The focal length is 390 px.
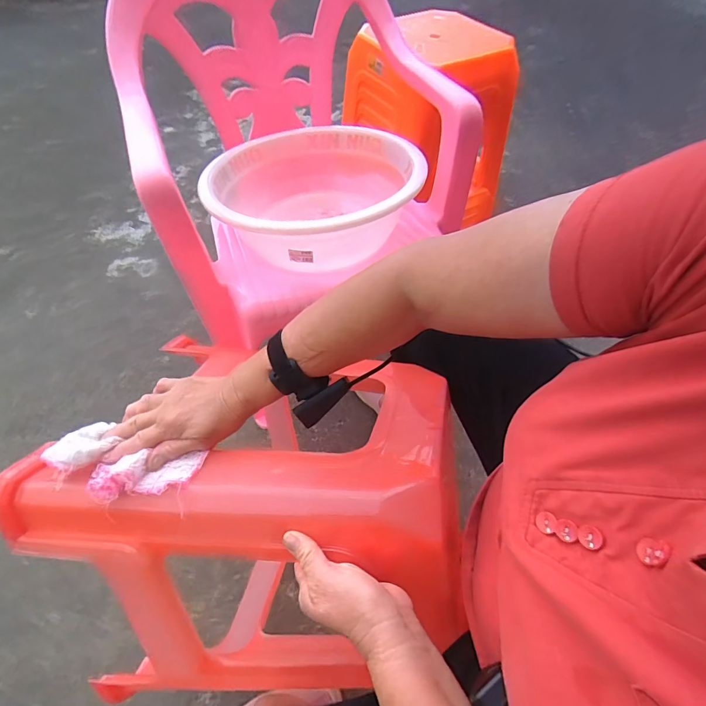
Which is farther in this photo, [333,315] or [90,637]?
[90,637]

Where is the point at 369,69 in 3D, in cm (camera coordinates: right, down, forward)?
(3.6, -63.8, 88.5)

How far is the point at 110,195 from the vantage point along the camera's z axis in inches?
60.49

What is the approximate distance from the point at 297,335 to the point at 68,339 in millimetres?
1033

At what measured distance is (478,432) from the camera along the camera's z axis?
0.541 metres

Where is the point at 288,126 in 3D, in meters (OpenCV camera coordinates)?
(-0.142, -0.502, 0.872)

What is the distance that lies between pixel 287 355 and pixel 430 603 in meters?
0.283

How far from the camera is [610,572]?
20.6 cm

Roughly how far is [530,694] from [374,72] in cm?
106.0

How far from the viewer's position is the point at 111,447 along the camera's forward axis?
436 millimetres

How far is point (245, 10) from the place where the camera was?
712mm

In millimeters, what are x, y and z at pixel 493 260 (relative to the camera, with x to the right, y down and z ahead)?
(103, -68, 288)

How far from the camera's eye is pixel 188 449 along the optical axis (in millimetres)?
429

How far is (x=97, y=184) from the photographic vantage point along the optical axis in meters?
1.519

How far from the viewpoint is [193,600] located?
74.4 cm

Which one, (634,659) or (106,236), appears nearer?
(634,659)

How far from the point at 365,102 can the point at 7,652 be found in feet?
4.440

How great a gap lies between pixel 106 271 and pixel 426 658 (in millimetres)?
1376

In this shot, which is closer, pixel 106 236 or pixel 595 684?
pixel 595 684

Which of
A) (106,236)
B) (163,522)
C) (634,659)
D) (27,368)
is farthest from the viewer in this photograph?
(106,236)

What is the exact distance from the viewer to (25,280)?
48.41 inches

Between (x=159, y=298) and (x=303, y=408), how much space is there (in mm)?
970

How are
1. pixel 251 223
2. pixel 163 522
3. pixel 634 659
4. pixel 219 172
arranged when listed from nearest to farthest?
1. pixel 634 659
2. pixel 163 522
3. pixel 251 223
4. pixel 219 172
